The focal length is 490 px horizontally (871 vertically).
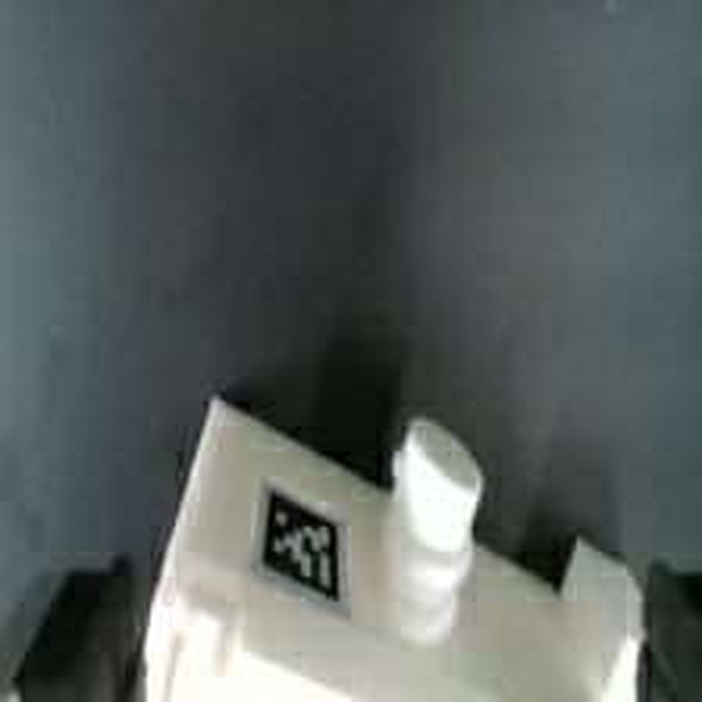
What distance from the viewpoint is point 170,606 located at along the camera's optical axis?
0.333 ft

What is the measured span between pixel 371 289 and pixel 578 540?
0.09 metres

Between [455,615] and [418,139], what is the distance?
2.91 inches

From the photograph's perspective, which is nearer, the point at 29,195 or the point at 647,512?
the point at 29,195

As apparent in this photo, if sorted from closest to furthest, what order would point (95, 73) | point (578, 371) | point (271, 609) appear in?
point (271, 609)
point (95, 73)
point (578, 371)

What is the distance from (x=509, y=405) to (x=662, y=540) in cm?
6.6

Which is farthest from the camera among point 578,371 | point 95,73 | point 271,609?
point 578,371

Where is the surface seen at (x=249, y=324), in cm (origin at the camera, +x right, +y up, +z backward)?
(-3.2, 0.4, -14.8)

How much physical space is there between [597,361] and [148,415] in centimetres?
14.0

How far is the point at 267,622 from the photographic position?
107 mm

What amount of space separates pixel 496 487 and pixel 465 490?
50 mm

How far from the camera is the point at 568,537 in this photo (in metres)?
0.17

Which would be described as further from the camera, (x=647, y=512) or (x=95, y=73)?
(x=647, y=512)

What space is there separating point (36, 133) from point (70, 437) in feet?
0.17

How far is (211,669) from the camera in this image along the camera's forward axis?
0.337 ft

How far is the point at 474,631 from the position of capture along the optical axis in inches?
5.40

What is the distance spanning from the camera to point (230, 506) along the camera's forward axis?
12.4 cm

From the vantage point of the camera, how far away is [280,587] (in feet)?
0.38

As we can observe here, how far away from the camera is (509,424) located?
160mm

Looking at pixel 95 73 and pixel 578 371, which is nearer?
pixel 95 73

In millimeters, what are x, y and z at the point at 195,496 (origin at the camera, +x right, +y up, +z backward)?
(-39, -21, -121)

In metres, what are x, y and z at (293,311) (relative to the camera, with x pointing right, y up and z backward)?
(-0.019, 0.006, -0.148)

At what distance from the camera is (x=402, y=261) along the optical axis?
14.7 cm
